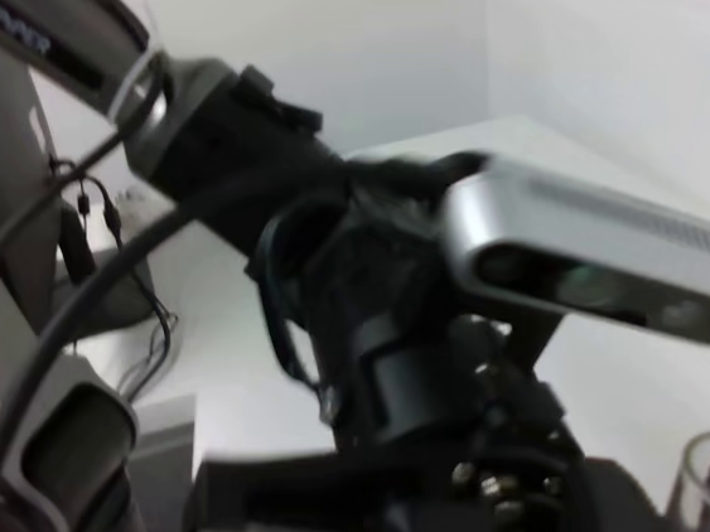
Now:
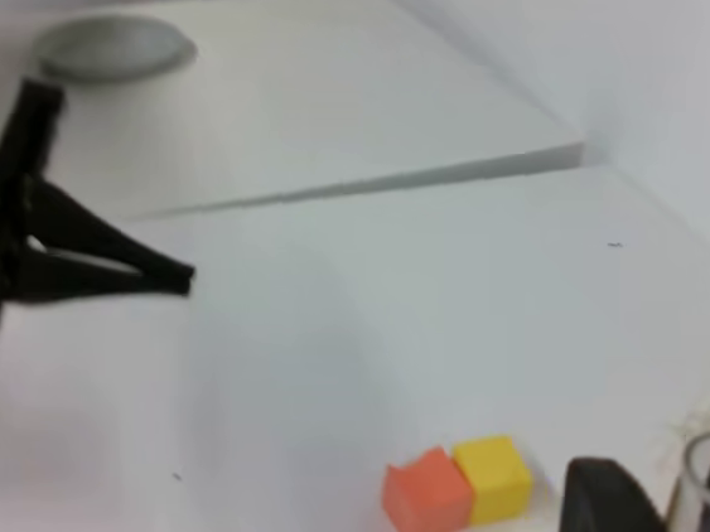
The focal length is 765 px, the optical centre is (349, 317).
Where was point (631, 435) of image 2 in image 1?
out of view
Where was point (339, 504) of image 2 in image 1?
out of view
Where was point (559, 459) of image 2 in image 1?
out of view
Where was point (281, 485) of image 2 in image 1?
out of view
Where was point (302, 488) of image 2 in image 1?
out of view
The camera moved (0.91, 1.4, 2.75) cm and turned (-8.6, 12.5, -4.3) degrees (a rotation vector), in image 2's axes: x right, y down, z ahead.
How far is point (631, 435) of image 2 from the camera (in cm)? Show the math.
In image 1: out of view, so can't triangulate
Depth ~ 50.2 cm
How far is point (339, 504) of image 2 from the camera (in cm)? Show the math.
In image 1: out of view, so can't triangulate
Depth ~ 44.7 cm
